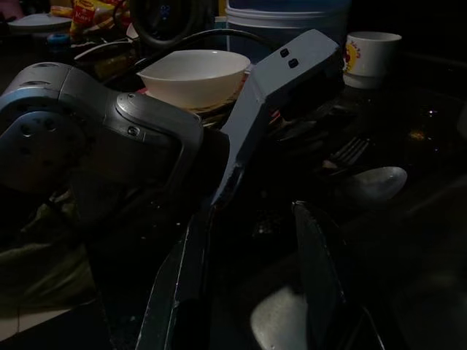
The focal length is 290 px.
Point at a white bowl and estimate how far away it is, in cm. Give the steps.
Location: (180, 84)
Endpoints: (142, 79), (241, 79)
Size in the image = 241 - 142 = 99 px
True size ≈ 12.7 cm
Depth = focal length · true size / size in the image = 290 · 12.7 / 99 = 37.2 cm
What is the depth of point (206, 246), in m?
0.080
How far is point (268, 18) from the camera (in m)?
0.496
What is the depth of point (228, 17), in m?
0.544
